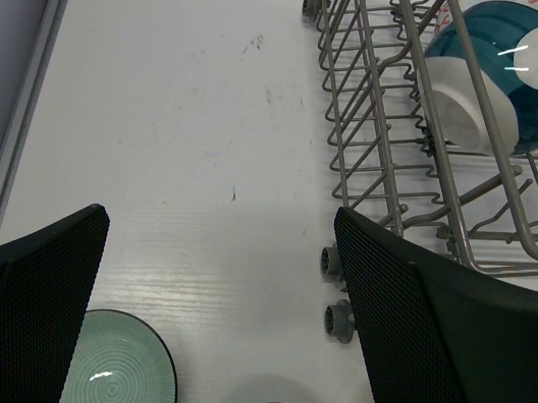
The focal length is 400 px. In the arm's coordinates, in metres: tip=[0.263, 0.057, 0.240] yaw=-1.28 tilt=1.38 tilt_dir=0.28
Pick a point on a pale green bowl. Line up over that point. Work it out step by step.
Pale green bowl: pixel (121, 368)
Spot straight below the gripper: (205, 312)
Error right in the image ~ -0.065 m
Error up in the image ~ -0.047 m
Image right, in the arm's axes = (cos(yaw), sin(yaw)) = (cos(-1.28), sin(-1.28)) = (0.287, -0.958)
Image up, in the arm's axes = (-sin(yaw), cos(yaw)) = (0.958, 0.287)
Move = error right * image right + error up * image up = -0.065 * (0.287, -0.958) + (-0.047) * (0.958, 0.287) = (-0.064, 0.049) m
Target = tip + move = (0.263, 0.057) + (-0.064, 0.049) = (0.199, 0.106) m
Length of the move = sqrt((-0.064)**2 + 0.049**2) = 0.081 m
Already lined up (within 0.02 m)? 0.081 >= 0.02, so no
